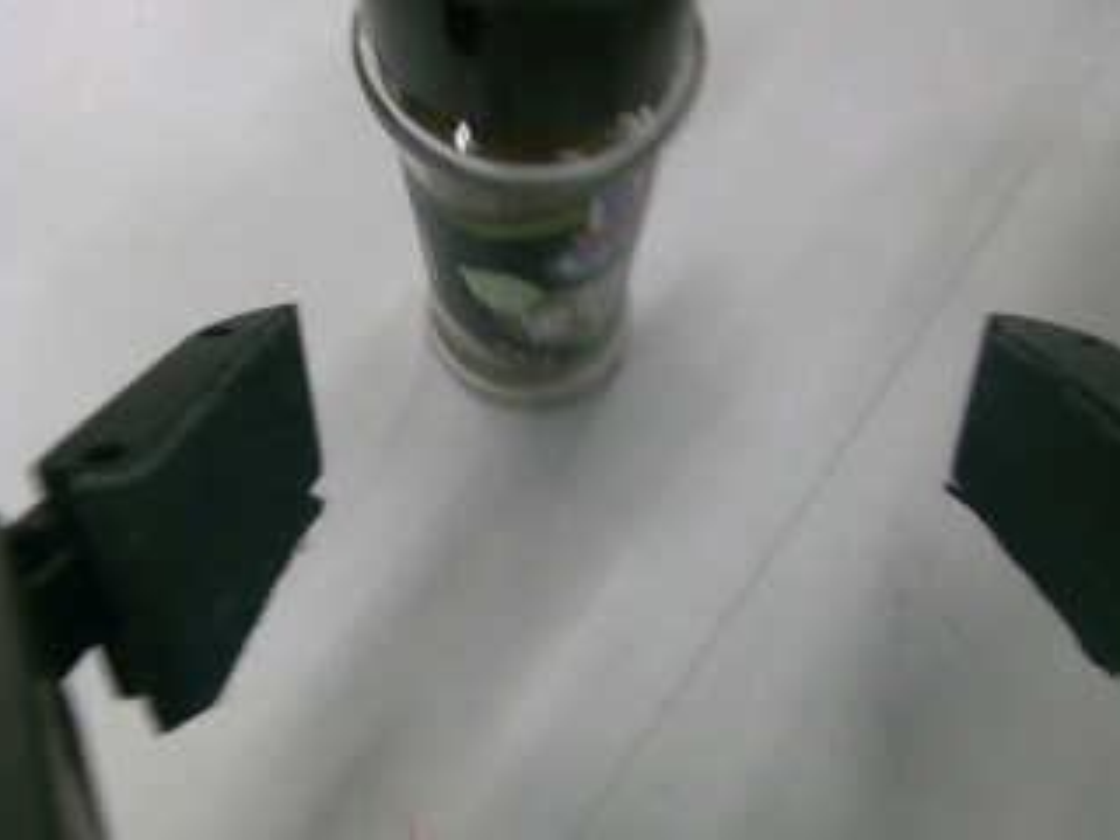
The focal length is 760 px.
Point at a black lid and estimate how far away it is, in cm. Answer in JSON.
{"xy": [523, 64], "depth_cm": 7.3}
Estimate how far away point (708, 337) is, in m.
0.166
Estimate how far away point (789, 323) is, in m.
0.168
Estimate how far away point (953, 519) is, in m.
0.155
